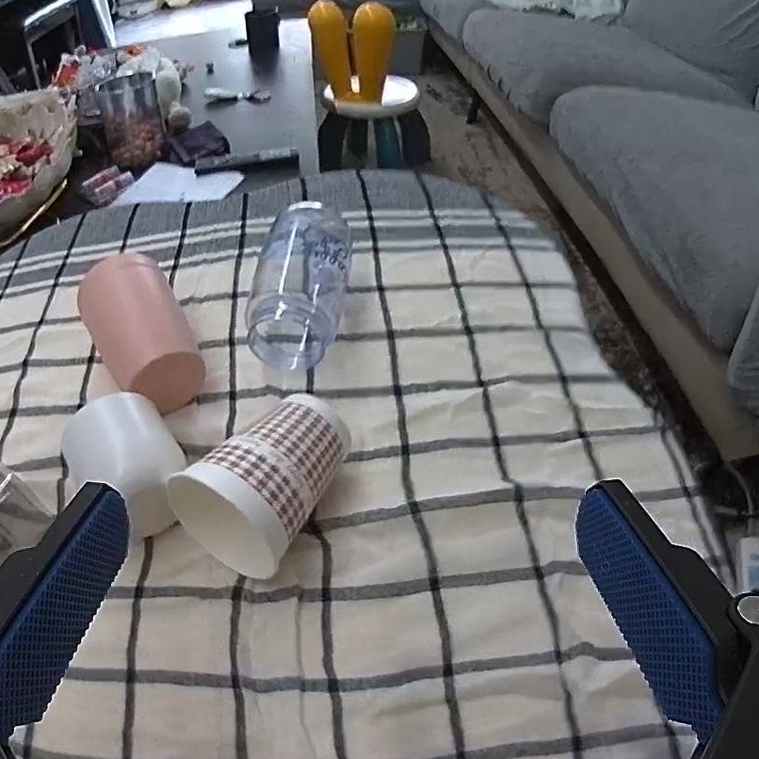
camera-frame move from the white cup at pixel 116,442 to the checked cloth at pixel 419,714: 0.159 metres to the right, 0.125 metres down and 0.057 metres back
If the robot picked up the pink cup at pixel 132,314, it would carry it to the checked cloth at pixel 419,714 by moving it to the right in the frame.
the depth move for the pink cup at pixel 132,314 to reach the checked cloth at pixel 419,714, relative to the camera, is closer
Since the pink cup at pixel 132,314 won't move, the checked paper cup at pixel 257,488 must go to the left in the image to meet it.
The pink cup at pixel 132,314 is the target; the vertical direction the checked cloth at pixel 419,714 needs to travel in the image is up.
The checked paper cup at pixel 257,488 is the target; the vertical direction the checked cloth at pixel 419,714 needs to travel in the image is up.
